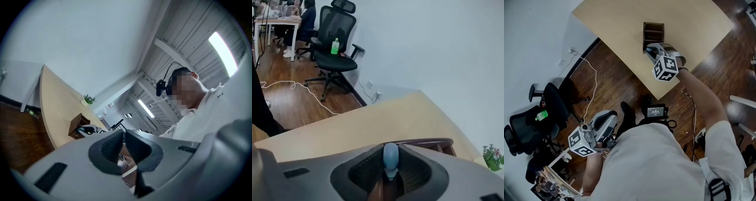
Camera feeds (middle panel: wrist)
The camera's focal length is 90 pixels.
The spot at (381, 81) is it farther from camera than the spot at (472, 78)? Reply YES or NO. YES
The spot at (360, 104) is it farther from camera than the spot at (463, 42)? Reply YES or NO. YES
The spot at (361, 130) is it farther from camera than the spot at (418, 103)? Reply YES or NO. NO
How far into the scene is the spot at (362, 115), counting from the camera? The spot at (362, 115) sits about 9.8 inches away.
